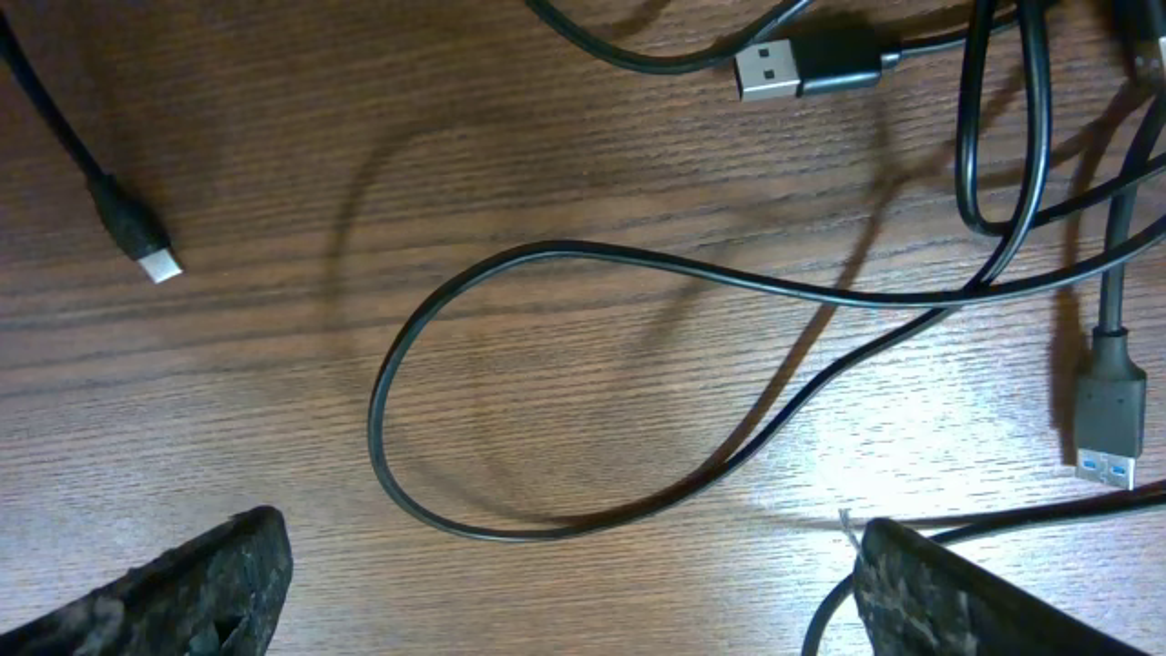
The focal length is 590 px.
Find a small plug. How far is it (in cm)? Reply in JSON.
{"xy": [132, 225], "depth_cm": 15.0}
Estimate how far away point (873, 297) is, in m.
0.141
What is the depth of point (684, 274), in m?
0.146
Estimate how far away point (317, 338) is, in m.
0.166
